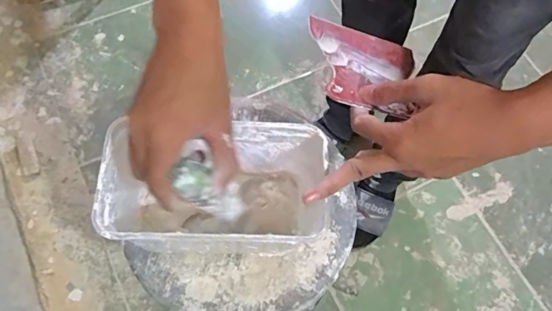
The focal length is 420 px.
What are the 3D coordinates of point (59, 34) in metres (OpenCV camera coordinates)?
(-0.591, -0.330, 1.145)

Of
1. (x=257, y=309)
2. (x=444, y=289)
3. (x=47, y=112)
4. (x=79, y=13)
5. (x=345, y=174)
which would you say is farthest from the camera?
(x=79, y=13)

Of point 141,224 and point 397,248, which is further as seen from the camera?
point 397,248

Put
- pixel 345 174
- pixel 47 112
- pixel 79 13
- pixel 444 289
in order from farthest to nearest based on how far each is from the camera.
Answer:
1. pixel 79 13
2. pixel 47 112
3. pixel 444 289
4. pixel 345 174

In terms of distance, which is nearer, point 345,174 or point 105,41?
point 345,174

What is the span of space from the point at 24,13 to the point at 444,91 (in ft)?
4.01

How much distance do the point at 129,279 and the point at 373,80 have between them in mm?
732

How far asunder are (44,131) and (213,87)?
89.8 centimetres

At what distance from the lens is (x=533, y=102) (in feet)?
0.96

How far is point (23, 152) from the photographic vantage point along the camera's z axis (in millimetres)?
1009

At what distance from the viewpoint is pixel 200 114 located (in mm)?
306

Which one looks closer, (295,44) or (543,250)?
(543,250)

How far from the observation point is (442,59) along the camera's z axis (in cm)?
64.4

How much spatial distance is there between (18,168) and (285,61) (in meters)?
0.73

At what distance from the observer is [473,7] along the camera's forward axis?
562mm

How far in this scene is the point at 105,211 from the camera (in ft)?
1.17

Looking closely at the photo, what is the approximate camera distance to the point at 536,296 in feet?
3.03

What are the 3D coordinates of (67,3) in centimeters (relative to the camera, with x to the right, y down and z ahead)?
(-59.0, -42.8, 118.2)

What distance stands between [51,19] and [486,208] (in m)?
1.24

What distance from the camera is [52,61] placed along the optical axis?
111.5cm

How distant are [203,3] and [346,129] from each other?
2.409 feet

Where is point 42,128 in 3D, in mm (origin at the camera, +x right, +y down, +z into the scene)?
(-578, -67, 1037)

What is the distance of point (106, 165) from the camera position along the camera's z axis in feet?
1.18
